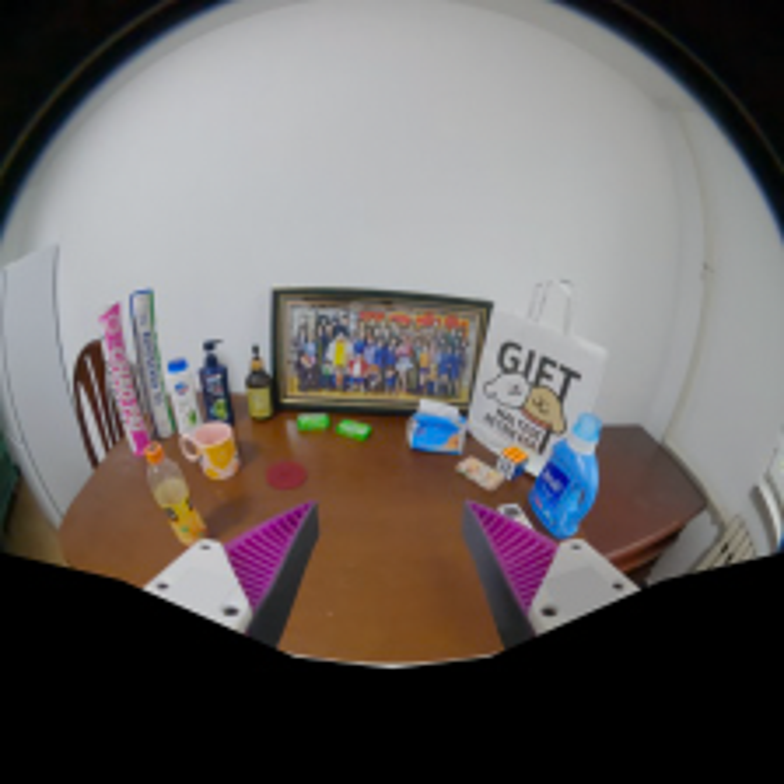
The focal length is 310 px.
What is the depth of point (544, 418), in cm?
64.7
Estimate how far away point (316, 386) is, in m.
0.862
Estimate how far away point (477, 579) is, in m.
0.428
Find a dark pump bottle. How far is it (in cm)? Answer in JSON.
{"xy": [215, 376], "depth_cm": 67.2}
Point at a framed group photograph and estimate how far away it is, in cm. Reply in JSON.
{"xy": [348, 348], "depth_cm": 83.8}
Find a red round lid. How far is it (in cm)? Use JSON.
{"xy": [278, 474], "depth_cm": 62.7}
